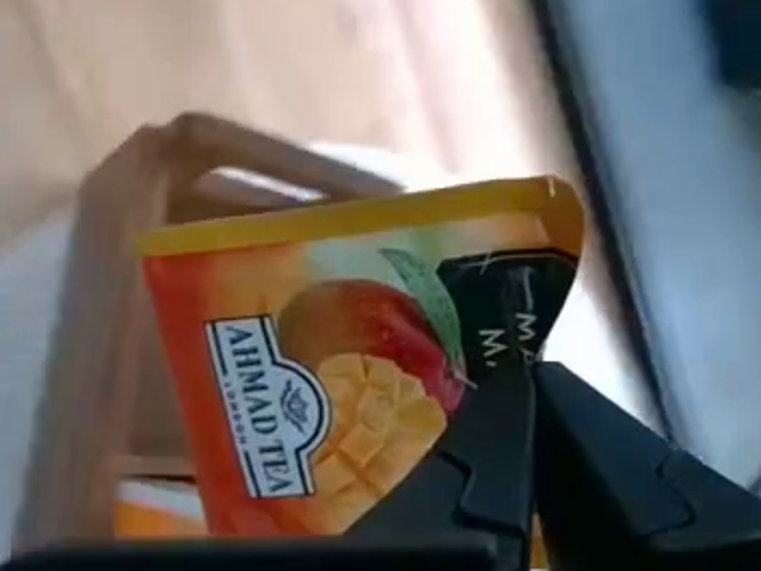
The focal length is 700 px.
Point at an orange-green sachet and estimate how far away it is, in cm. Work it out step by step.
Pixel: (346, 310)
Edge pixels: (177, 391), (545, 336)
Span in pixels = sqrt((545 - 177)**2 + (391 - 336)**2) = 372 px
Actual span ~ 5.9 cm
Depth = focal length * actual span / span in pixels = 700 * 5.9 / 372 = 11.1 cm
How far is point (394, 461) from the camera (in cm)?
10.9
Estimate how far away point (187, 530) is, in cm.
15.6
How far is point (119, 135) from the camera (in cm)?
22.0
